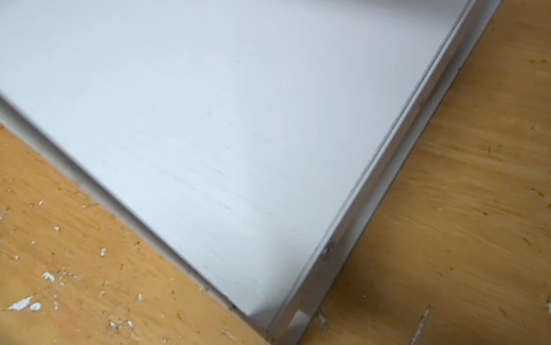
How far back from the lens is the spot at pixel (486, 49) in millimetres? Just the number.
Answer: 232
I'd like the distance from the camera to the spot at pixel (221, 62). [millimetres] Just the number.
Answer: 217
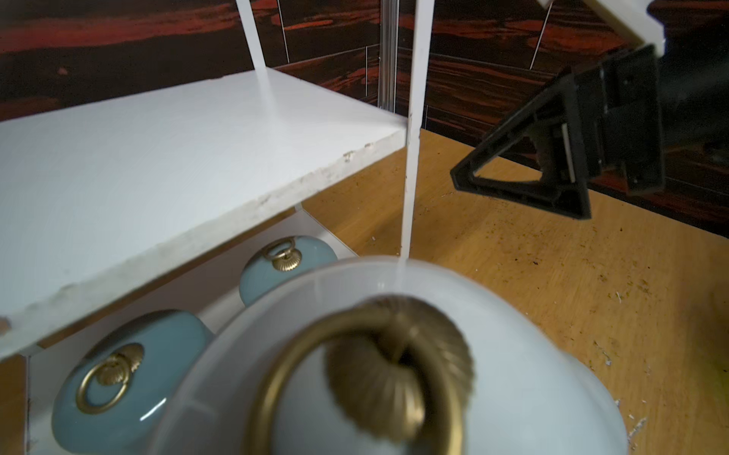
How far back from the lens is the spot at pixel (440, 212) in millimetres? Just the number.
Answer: 420
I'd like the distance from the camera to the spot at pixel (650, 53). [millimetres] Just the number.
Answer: 111
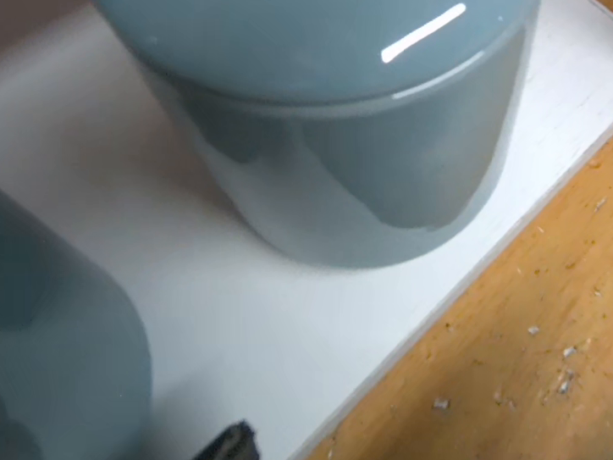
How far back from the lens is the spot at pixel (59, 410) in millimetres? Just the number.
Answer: 111
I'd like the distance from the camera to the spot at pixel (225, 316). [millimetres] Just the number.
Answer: 151
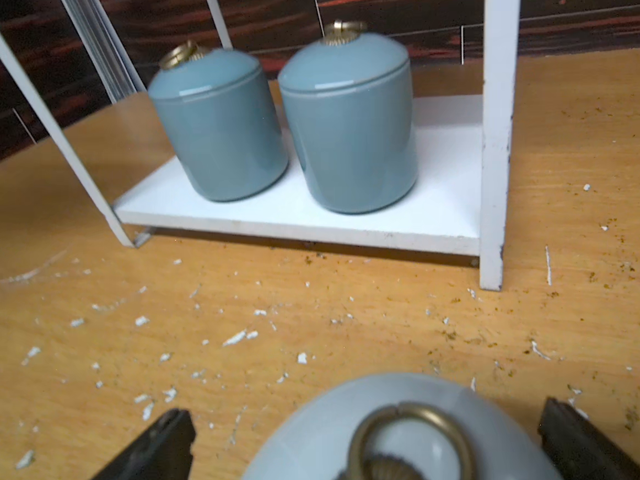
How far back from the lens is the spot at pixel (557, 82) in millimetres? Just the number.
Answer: 387
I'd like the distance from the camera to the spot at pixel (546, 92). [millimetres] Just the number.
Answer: 374
